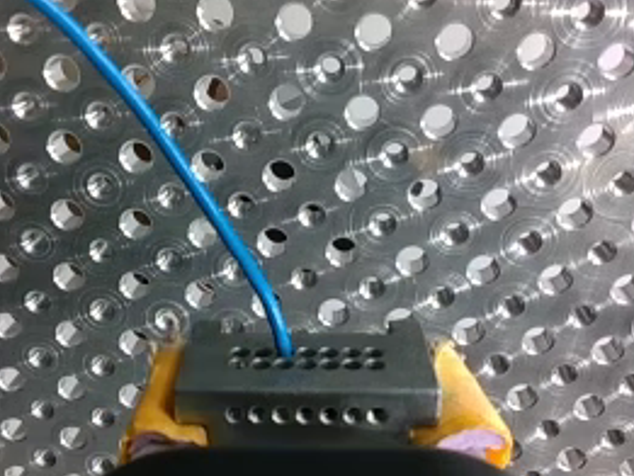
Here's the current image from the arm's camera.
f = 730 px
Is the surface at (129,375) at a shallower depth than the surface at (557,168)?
no

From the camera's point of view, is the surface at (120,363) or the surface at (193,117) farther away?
The surface at (120,363), by depth.

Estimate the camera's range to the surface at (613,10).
About 181 mm from the camera.

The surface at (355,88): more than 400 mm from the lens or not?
no

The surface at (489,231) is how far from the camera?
It's about 204 mm away.

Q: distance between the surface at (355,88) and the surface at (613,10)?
64 mm or so.

